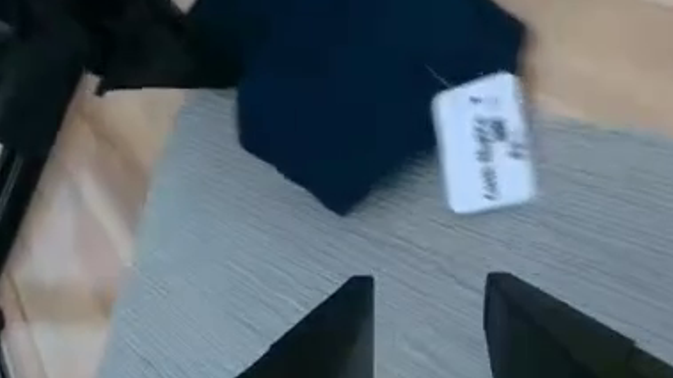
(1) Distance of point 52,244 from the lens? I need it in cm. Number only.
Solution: 52.1
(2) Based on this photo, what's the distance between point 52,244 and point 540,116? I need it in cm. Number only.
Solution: 45.4
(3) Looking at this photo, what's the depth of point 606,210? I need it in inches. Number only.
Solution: 7.4
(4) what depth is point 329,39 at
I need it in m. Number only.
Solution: 0.307
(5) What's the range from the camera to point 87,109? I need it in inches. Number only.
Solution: 20.8
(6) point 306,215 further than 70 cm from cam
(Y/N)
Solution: N
